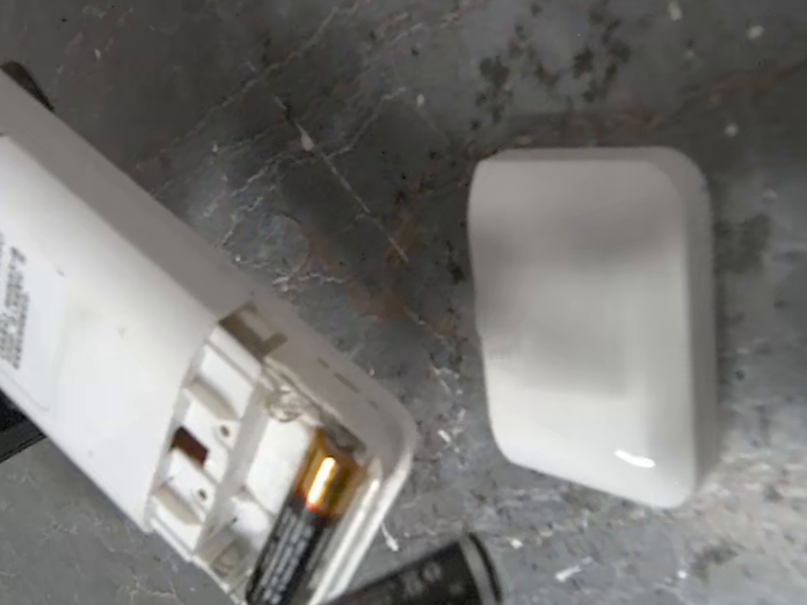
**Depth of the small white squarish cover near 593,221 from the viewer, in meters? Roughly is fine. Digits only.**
0.12

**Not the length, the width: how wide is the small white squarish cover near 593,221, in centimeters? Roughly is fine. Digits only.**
4

